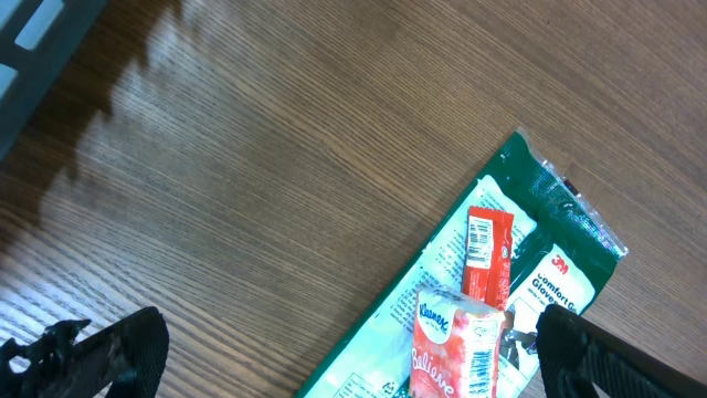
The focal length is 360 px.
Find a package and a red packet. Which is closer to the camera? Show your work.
Package: at (457, 322), depth ~ 18.9 cm
Red packet: at (489, 241), depth ~ 23.0 cm
Compare the depths: 18.9 < 23.0
Closer to the camera: package
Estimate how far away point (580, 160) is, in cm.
27.2
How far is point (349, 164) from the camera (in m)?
0.234
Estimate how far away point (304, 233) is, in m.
0.229
